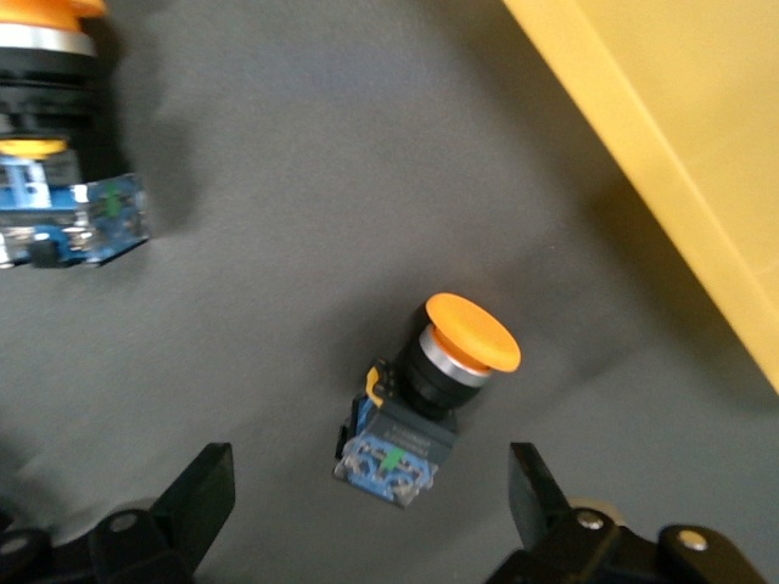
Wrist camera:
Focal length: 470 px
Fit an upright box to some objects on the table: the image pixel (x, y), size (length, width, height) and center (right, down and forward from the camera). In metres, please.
- orange push button switch: [463, 329]; [0.035, 0.017, 0.027]; [0.029, 0.014, 0.173] m

